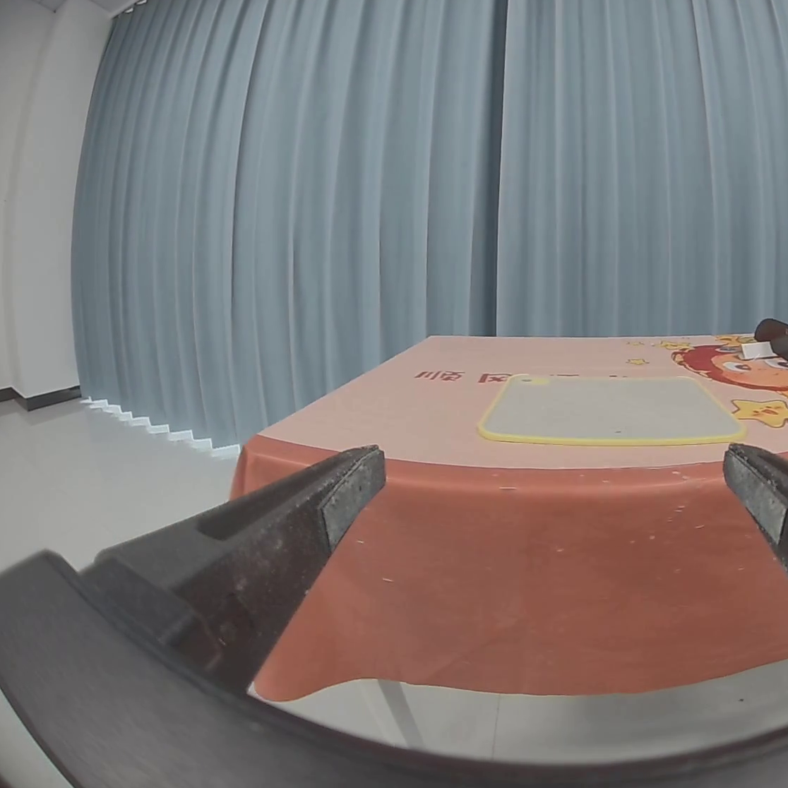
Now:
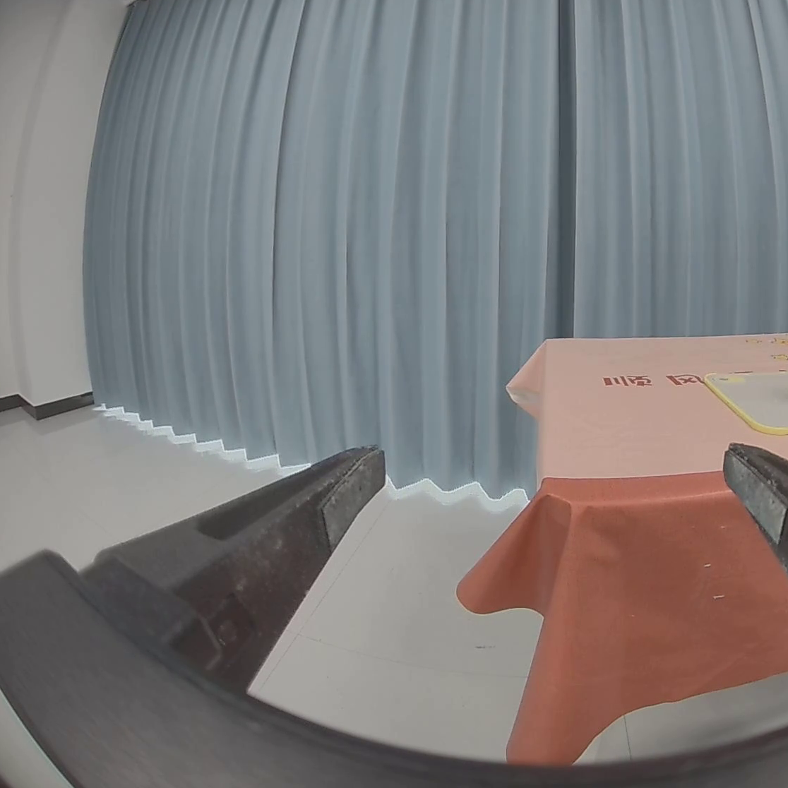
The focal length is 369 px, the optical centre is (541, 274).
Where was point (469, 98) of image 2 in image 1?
[405, 105]
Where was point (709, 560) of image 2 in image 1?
[358, 536]
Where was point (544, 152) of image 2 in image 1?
[472, 155]
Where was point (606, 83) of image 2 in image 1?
[537, 85]
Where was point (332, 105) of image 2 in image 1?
[285, 114]
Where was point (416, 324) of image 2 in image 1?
[355, 321]
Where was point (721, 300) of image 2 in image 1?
[653, 300]
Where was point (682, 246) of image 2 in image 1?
[609, 246]
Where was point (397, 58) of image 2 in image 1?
[342, 68]
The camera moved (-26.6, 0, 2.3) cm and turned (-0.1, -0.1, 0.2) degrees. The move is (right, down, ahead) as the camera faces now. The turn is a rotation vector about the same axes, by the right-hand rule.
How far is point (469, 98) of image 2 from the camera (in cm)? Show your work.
Match in image 1: (405, 105)
Lens distortion: too large to triangulate
Depth ~ 131.7 cm
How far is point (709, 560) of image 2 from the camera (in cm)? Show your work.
Match in image 1: (358, 536)
Lens distortion: too large to triangulate
Depth ~ 21.1 cm
